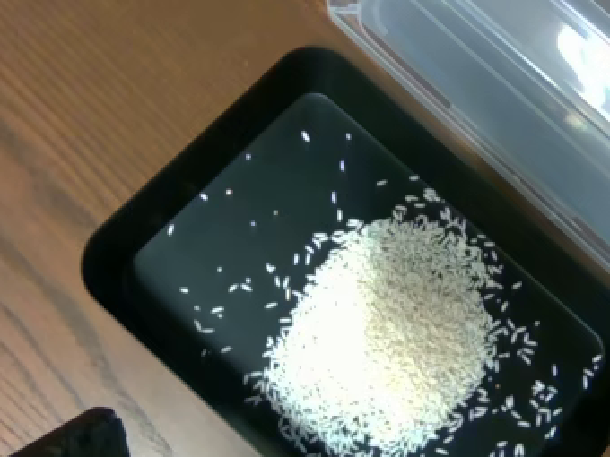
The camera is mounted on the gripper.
<question>On which side should I place a label so it stays clear of the black tray seen at (176, 235), left or right?</question>
<answer>Right</answer>
<question>If this photo were flipped left-to-right, on which side would the black tray seen at (176, 235) appear, right or left?</question>
<answer>Right</answer>
